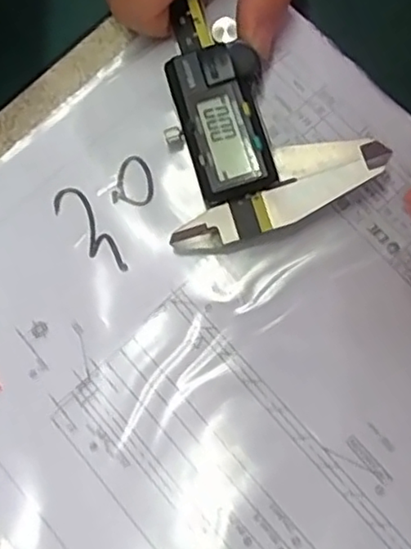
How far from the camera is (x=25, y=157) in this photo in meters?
0.25

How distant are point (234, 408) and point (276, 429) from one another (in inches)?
0.66

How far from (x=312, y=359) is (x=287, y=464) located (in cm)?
3.7

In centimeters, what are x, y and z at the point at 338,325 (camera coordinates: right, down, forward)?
(5.0, 1.8, 24.0)

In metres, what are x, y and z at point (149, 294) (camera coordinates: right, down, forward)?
(-0.021, 0.006, 0.247)

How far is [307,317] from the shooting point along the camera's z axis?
0.24m

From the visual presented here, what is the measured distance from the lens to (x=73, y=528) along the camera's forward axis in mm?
235

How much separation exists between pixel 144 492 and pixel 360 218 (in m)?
0.13

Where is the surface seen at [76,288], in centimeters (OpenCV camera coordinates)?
(-4.9, 0.4, 24.9)

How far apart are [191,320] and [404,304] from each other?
3.13 inches

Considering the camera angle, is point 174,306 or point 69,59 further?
point 69,59

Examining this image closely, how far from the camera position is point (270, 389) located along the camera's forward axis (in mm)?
236

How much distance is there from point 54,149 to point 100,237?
4.1 centimetres

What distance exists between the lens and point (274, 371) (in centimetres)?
23.7

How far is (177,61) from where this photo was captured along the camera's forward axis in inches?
9.51

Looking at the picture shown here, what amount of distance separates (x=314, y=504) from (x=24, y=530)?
101 millimetres

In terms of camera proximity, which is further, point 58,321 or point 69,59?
point 69,59

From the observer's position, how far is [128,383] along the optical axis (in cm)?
24.1

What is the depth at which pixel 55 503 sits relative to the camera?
0.777 ft

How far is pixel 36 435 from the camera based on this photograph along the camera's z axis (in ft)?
0.79
